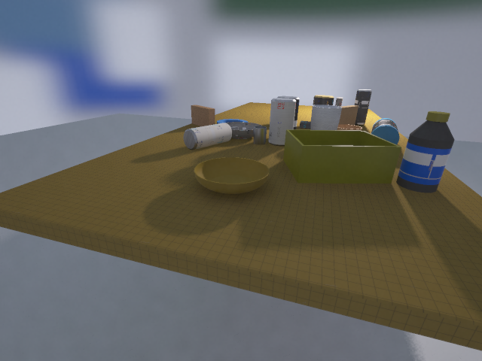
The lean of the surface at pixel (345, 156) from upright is 0°.
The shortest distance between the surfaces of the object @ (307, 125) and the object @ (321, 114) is 0.119 meters.
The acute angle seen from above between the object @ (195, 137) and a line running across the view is 49°.
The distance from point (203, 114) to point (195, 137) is 0.301 meters.
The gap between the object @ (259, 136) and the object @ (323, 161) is 0.135 meters.
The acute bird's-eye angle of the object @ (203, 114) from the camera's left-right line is 50°.
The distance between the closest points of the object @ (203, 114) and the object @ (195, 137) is 0.152 meters.
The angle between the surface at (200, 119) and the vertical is 0°.
